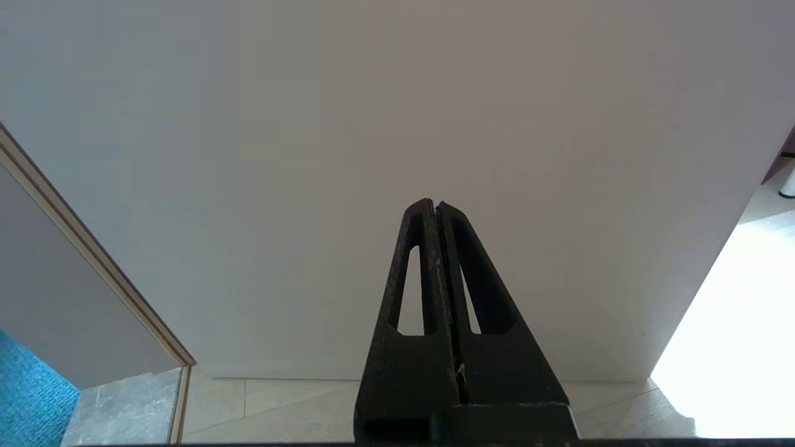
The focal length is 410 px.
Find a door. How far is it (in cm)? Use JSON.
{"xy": [397, 111], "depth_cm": 46.3}
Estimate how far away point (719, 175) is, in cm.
49.6
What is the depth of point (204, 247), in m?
0.629
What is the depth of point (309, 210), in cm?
56.7
